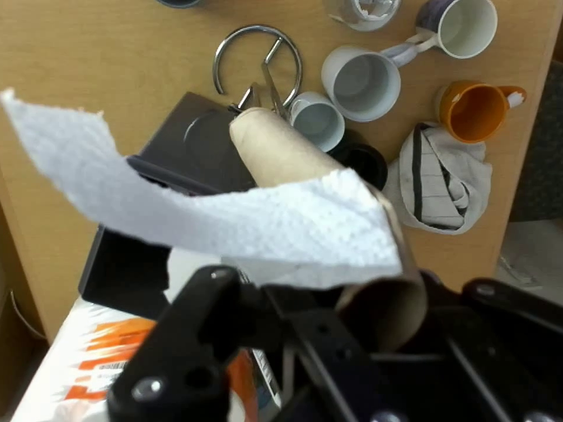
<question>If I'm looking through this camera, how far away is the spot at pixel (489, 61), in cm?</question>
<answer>Roughly 68.0 cm</answer>
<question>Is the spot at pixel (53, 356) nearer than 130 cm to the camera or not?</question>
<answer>Yes</answer>
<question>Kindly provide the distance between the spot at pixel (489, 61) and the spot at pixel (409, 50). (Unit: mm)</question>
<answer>Roughly 203 mm</answer>
